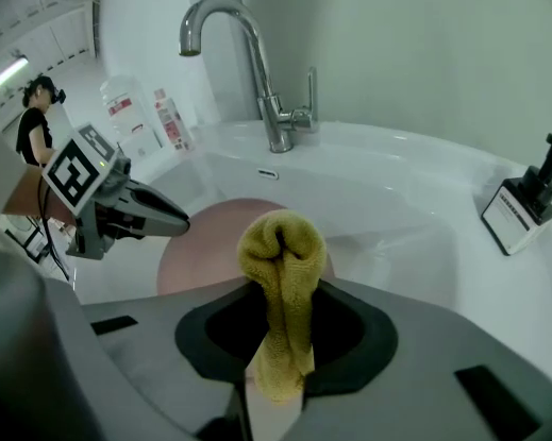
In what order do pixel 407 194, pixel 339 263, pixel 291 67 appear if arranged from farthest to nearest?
1. pixel 291 67
2. pixel 339 263
3. pixel 407 194

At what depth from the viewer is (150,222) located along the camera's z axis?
0.18 meters

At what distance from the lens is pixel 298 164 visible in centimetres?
25.8

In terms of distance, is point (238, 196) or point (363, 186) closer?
point (363, 186)

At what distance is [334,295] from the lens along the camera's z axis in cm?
7.7

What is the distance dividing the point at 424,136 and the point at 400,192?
120 mm

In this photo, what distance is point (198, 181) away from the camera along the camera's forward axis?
0.45m

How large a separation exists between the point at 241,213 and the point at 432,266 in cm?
26.3

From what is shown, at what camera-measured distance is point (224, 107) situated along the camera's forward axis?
1.359 ft

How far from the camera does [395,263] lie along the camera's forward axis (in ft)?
0.69

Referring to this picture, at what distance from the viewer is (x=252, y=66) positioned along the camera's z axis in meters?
0.40

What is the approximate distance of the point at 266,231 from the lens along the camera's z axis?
3.61 inches

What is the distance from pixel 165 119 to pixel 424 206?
2.086 ft

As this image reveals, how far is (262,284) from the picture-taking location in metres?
0.09

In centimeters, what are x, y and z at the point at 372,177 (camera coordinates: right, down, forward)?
(13.8, -5.8, 20.0)

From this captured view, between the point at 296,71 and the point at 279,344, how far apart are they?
1.786ft

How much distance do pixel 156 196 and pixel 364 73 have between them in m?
0.48

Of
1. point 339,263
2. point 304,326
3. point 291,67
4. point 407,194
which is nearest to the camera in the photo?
point 304,326

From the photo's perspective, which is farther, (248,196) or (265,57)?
(248,196)

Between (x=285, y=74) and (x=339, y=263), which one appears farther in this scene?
(x=285, y=74)

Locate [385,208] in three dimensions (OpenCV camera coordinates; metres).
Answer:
(0.149, -0.013, 0.191)

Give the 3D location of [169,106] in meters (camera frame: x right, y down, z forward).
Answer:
(-0.317, -0.316, 0.355)
